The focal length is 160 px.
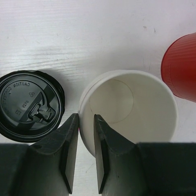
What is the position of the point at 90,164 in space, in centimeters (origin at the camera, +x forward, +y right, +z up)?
(29.2, -1.3, -12.2)

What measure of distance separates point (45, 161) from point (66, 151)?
2.7 cm

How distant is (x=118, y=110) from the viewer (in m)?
0.24

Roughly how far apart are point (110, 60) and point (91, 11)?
0.264ft

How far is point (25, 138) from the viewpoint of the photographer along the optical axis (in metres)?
0.21

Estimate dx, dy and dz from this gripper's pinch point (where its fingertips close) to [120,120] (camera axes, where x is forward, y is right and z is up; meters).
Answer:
(0.089, 0.045, -0.015)

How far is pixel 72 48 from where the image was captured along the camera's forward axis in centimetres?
25.3

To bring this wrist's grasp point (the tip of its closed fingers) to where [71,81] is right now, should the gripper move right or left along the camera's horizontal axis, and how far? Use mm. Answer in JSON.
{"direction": "left", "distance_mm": 32}

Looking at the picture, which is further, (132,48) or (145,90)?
(132,48)

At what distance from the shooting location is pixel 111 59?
26.0cm

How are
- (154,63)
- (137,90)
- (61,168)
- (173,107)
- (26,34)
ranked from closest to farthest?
1. (61,168)
2. (173,107)
3. (137,90)
4. (26,34)
5. (154,63)

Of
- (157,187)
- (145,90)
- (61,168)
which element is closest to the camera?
(157,187)

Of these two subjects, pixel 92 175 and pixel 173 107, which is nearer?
pixel 173 107

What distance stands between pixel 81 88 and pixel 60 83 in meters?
0.04

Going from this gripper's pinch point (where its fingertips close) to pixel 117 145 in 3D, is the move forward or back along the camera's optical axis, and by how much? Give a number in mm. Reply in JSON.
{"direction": "back", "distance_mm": 72}

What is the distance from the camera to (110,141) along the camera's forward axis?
3.32 inches

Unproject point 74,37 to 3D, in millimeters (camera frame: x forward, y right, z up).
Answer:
(250, -38, 95)

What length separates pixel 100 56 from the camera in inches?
10.16

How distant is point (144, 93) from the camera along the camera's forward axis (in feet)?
0.62

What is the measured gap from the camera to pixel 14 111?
20.5cm

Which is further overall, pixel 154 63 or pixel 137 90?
pixel 154 63

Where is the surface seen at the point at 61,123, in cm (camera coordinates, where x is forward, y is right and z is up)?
(27.3, -6.3, -4.3)

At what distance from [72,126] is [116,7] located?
21.6 centimetres

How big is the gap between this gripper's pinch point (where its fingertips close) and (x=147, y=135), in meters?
0.08

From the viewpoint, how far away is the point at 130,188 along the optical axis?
1.48 inches

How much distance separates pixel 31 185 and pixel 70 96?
0.23 metres
